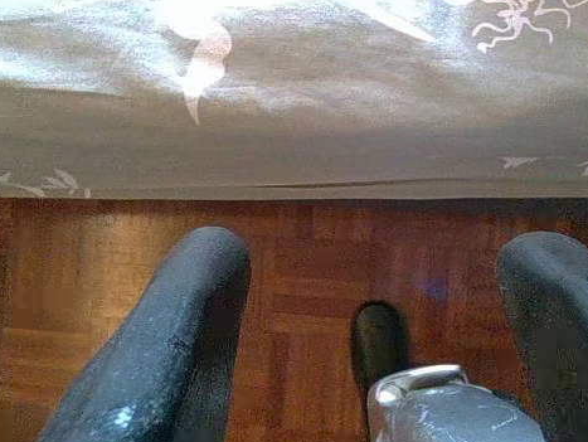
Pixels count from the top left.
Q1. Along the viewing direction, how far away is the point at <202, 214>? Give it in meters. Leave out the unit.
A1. 0.692

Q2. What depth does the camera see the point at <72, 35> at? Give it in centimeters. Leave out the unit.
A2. 27.2

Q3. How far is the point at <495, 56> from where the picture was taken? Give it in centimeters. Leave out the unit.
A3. 23.5

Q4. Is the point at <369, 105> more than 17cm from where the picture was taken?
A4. yes

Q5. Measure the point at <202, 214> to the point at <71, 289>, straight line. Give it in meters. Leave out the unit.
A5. 0.223

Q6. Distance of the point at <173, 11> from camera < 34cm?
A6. yes

